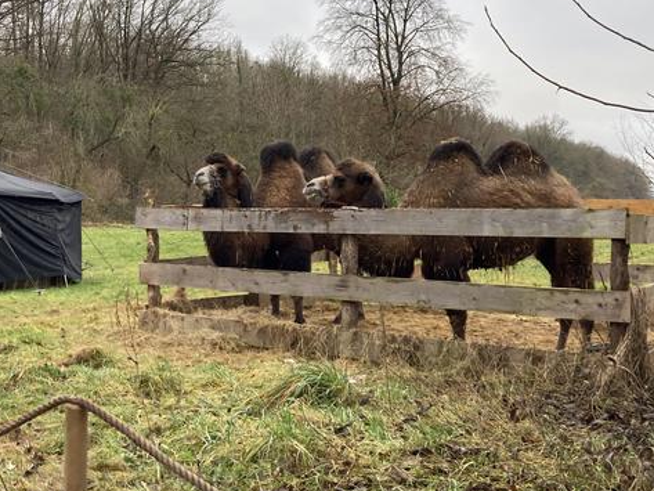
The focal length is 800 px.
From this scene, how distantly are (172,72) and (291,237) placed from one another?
33.2m

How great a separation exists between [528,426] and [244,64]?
40.1m

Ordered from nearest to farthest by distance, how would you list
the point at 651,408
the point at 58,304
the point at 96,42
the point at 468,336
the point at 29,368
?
the point at 651,408
the point at 29,368
the point at 468,336
the point at 58,304
the point at 96,42

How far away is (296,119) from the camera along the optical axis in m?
38.1

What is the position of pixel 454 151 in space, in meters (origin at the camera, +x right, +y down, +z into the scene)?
(1.31, -0.98, 8.34)

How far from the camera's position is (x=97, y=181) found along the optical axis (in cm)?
3382

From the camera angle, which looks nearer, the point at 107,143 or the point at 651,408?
the point at 651,408

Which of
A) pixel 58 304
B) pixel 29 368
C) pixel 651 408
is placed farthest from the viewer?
pixel 58 304

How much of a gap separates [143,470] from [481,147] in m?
38.0

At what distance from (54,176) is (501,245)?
2829 centimetres

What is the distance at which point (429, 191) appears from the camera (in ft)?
27.0

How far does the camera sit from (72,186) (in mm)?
33190

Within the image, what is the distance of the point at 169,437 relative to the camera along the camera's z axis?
511 centimetres

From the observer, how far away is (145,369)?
6.93 meters

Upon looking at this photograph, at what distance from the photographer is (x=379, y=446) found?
4.86 m

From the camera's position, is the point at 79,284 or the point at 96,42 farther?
the point at 96,42

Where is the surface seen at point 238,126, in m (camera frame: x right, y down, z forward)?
(-4.21, -5.66, 37.75)

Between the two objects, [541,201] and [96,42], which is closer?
[541,201]

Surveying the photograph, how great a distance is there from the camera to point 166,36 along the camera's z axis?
137 feet

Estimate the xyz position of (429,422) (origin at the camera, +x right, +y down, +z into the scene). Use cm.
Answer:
(66, 115, 531)

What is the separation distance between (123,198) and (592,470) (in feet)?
107

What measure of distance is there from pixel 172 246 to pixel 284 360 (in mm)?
17322

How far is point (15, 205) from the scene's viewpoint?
15.6m
